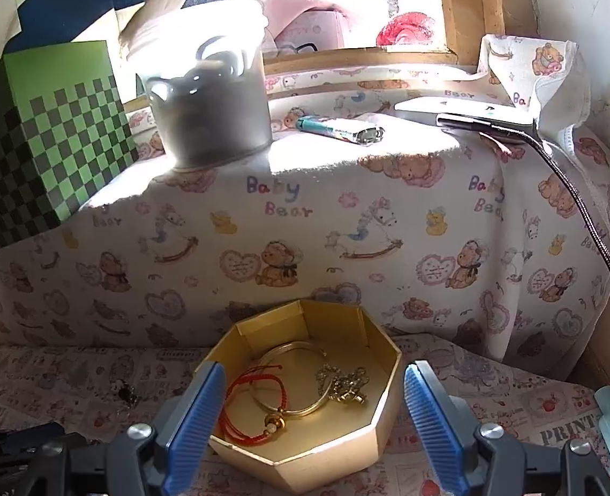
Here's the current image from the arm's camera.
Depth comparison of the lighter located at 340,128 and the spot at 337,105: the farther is the spot at 337,105.
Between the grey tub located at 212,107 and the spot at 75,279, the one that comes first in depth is the grey tub located at 212,107.
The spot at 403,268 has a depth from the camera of 8.1 in.
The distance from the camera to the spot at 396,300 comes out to 8.9 in.
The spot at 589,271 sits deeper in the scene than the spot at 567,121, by 1.3 in.
